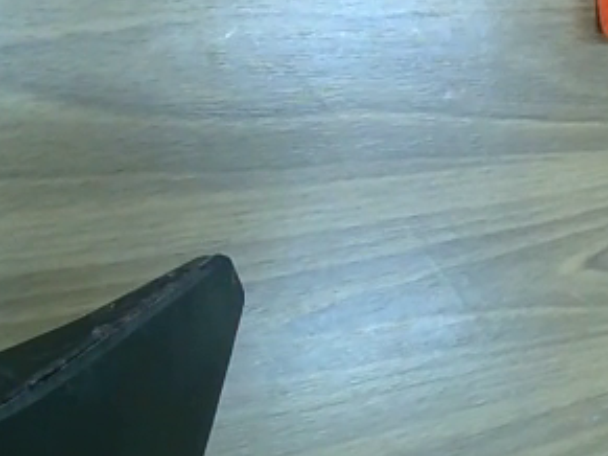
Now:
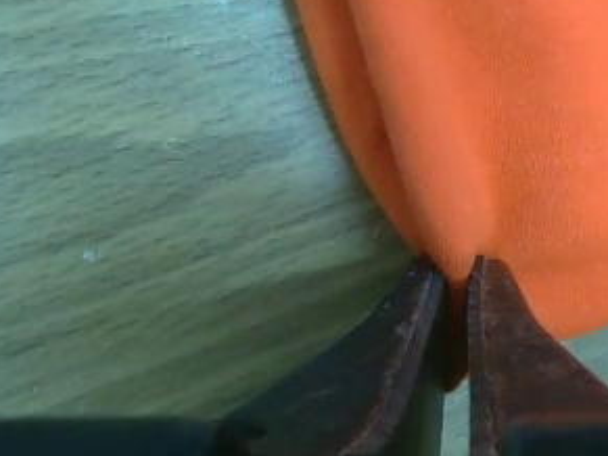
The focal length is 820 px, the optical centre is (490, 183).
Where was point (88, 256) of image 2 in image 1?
out of view
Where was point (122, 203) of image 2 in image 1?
out of view
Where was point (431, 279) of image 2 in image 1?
on the gripper
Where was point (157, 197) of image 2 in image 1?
out of view
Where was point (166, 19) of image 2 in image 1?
out of view
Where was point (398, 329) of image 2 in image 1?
on the gripper
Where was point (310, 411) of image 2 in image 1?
on the gripper
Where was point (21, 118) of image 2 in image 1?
out of view
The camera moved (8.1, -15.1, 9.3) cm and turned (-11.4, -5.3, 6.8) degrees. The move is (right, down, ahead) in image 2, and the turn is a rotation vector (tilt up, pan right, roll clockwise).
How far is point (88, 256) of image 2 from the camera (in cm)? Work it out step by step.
Match in image 1: out of view, so can't triangulate
Depth by eye ≈ 12.3 cm
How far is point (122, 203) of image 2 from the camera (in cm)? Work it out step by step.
Match in image 1: out of view, so can't triangulate
Depth by eye ≈ 12.4 cm
